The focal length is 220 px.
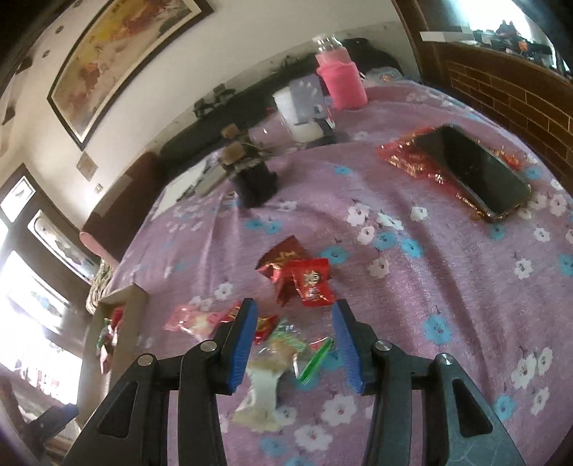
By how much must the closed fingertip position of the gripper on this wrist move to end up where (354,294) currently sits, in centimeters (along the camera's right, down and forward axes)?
(4.8, 0.1, 3.8)

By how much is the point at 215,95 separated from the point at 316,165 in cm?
142.8

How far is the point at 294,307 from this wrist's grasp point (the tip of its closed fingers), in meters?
0.059

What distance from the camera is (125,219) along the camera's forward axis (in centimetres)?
119.8

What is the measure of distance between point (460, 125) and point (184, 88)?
1.754 m

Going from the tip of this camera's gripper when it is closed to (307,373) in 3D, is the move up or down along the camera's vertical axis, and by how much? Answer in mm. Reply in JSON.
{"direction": "down", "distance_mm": 52}

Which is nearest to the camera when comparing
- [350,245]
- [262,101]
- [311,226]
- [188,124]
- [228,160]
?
[350,245]

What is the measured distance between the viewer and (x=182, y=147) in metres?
1.363

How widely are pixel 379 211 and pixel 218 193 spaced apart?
32.7 cm

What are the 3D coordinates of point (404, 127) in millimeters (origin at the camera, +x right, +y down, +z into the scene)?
(167, -178, 263)

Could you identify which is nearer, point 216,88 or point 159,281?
point 159,281

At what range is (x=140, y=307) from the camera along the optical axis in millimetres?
291

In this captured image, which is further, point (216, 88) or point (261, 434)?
point (216, 88)

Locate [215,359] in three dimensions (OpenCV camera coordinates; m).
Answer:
(-0.028, 0.041, 0.071)

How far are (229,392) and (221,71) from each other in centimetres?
174.1

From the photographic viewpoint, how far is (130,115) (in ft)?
4.110

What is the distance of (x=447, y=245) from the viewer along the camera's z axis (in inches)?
5.87

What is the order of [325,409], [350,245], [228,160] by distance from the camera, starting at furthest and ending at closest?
[228,160], [350,245], [325,409]

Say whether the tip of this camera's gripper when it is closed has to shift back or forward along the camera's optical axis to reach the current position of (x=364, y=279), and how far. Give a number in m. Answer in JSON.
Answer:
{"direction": "forward", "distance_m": 0.042}

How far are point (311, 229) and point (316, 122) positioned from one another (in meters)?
0.213

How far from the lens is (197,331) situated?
19.9 cm

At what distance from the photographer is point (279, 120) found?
0.374 meters

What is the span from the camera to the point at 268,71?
3.818 ft

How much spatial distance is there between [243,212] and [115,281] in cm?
42.3

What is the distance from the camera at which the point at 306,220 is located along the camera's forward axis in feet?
0.798

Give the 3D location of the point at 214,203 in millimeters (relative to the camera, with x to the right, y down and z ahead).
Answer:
(-145, -83, 392)

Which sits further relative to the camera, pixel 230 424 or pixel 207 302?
pixel 207 302
